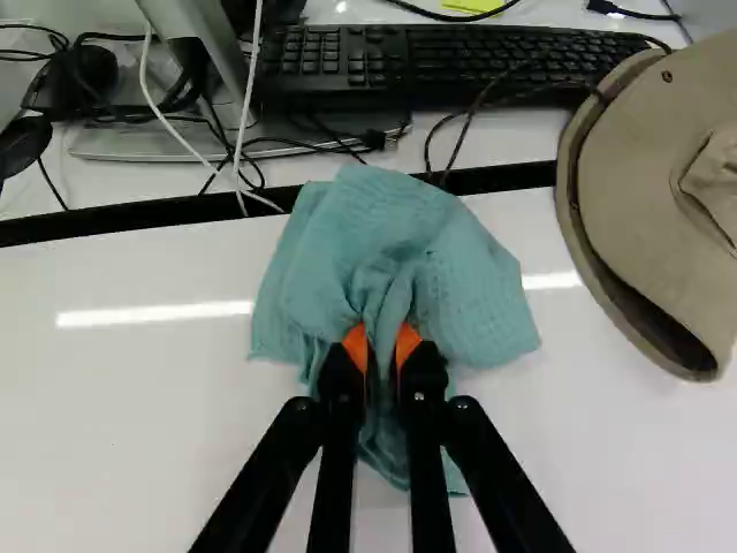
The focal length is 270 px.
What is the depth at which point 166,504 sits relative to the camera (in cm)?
17.5

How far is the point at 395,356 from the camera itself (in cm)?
13.7

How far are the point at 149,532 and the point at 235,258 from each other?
19.5 cm

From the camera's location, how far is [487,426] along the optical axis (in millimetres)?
112

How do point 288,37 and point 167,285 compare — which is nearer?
point 167,285

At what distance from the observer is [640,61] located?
0.250m

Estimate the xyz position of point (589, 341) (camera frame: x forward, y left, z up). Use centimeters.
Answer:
(21.0, -16.2, -4.1)

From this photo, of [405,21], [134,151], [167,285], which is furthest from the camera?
[405,21]

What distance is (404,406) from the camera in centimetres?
12.5

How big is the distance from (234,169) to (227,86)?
0.068 metres

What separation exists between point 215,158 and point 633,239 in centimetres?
36.8

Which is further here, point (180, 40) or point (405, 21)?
point (405, 21)

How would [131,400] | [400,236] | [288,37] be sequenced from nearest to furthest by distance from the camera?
[400,236] → [131,400] → [288,37]

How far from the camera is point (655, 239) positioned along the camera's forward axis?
215mm

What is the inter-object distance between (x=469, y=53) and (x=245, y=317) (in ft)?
1.075

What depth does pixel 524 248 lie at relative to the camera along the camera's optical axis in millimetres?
236

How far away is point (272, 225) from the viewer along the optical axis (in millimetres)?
244

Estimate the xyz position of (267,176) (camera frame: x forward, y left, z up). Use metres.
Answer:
(0.255, 0.103, 0.103)

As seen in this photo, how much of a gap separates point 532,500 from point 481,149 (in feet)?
0.910

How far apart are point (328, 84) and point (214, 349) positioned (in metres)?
0.249

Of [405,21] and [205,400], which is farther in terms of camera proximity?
[405,21]

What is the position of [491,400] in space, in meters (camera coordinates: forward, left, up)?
(0.196, -0.081, -0.081)

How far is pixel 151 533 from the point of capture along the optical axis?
0.169 meters
